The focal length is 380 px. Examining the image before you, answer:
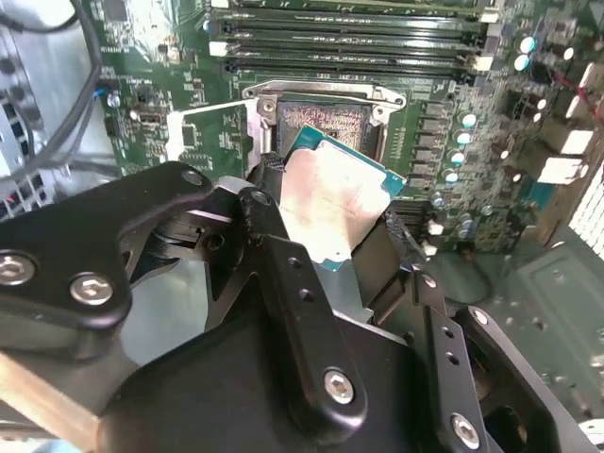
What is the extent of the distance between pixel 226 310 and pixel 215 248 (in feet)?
0.064

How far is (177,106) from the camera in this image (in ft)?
0.787

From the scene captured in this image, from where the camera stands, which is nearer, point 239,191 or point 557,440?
point 557,440

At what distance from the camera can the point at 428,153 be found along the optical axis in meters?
0.249

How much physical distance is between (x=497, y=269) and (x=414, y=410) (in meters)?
0.250

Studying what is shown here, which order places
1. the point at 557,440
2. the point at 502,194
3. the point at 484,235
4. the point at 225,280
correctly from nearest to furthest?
the point at 557,440 → the point at 225,280 → the point at 502,194 → the point at 484,235

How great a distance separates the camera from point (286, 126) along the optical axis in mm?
240

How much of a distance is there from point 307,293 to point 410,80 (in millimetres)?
192

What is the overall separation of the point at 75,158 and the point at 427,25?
256 mm

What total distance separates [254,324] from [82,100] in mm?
193

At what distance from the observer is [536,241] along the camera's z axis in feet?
0.876

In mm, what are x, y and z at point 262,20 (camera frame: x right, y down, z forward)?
(-21, -114, 208)

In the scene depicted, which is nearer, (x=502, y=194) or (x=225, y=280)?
(x=225, y=280)

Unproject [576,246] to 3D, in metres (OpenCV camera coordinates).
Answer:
(0.175, 0.014, 0.235)

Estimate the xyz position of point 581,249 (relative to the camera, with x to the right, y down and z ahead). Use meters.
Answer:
(0.175, 0.015, 0.231)

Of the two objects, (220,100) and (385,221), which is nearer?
(385,221)

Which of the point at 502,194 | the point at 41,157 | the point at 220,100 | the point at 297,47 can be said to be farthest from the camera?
the point at 502,194

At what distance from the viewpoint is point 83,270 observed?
62 mm

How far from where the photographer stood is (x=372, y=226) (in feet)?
0.491

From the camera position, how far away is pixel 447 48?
215mm

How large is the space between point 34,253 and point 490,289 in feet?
0.915

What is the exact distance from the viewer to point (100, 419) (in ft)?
0.171

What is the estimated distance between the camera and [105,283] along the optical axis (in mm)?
62
